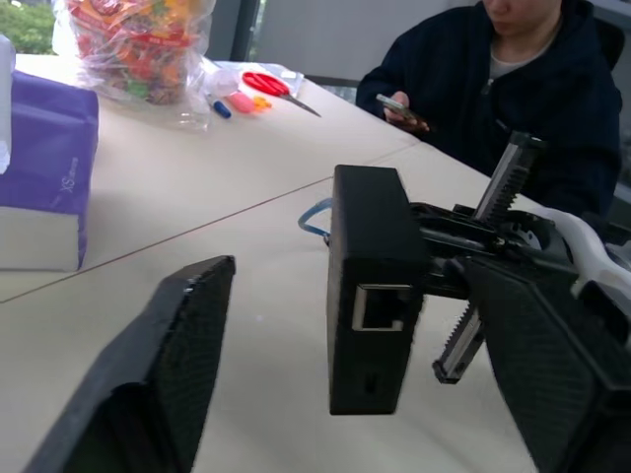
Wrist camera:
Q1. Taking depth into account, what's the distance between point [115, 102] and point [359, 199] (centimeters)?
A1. 37.8 cm.

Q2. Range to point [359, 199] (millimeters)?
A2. 117 mm.

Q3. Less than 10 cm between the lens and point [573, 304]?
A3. Yes.

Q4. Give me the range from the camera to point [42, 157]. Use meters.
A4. 0.203 m.

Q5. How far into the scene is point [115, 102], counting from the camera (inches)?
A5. 15.6 in.

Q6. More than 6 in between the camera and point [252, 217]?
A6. Yes.

